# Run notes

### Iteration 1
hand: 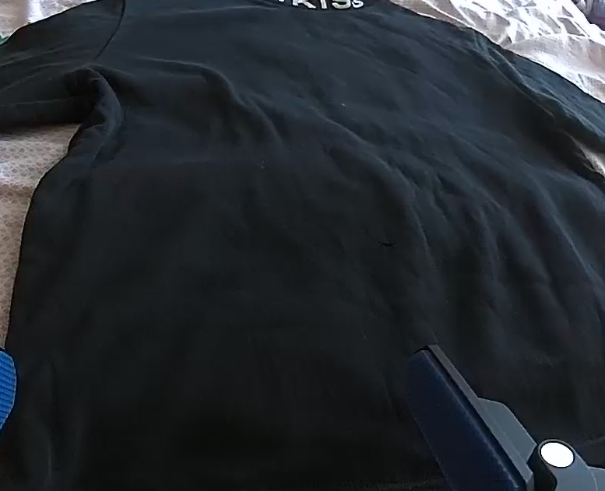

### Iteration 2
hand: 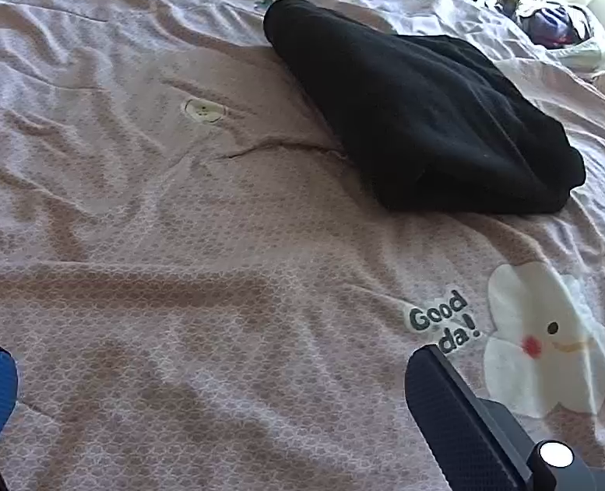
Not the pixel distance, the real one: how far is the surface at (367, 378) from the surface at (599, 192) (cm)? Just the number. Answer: 32.8
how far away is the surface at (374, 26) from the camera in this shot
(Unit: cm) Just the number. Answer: 49.5
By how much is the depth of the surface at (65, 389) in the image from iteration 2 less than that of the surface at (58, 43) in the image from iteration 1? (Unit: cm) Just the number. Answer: 14.2
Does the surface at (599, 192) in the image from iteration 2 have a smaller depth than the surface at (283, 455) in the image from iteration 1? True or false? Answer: False.
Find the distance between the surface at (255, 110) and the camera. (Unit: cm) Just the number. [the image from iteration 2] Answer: 33.9
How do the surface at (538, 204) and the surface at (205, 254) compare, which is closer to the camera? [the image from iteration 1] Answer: surface at (205, 254)
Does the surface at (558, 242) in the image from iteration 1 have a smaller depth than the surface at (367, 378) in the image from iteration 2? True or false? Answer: False.
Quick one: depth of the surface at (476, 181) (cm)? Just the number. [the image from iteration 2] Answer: 28.2
